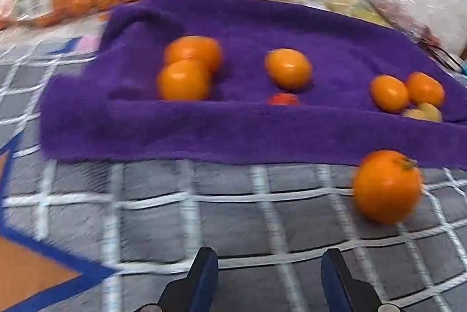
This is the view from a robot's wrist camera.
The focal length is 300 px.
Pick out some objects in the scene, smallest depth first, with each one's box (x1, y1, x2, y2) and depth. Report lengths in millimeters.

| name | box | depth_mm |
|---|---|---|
| orange fruit | [353, 150, 422, 224] | 153 |
| orange fruit | [157, 59, 211, 101] | 171 |
| orange fruit | [267, 92, 299, 105] | 187 |
| orange fruit | [164, 36, 222, 75] | 194 |
| orange fruit | [265, 48, 312, 91] | 213 |
| orange fruit | [369, 75, 409, 114] | 233 |
| yellow-green fruit | [418, 103, 443, 122] | 233 |
| orange fruit | [406, 72, 445, 108] | 249 |

